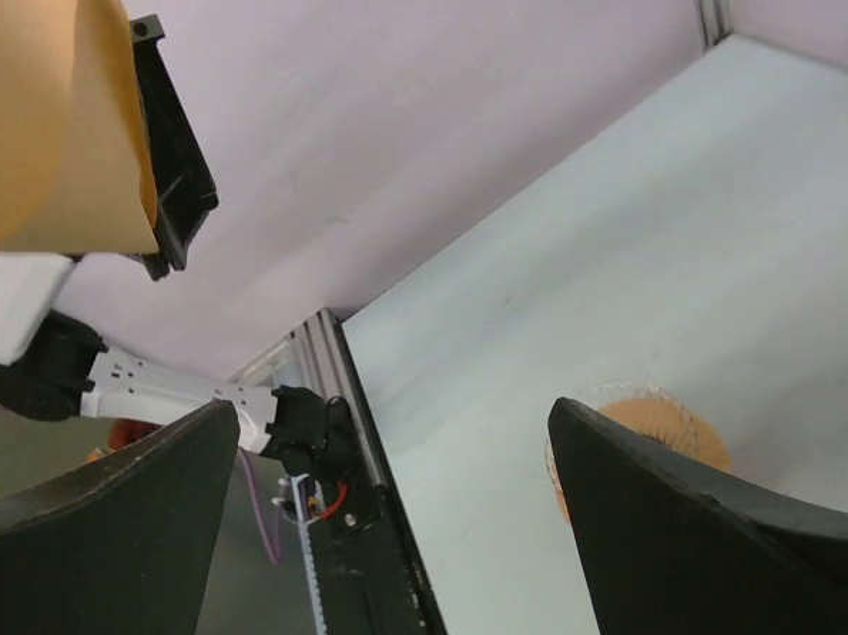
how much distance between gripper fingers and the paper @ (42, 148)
Approx. 0.119 m.
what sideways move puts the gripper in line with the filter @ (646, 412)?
Right by 0.186 m.
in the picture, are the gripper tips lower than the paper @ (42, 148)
Yes.
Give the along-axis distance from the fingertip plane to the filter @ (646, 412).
Approx. 0.140 m.
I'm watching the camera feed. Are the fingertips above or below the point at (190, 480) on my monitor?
Above.
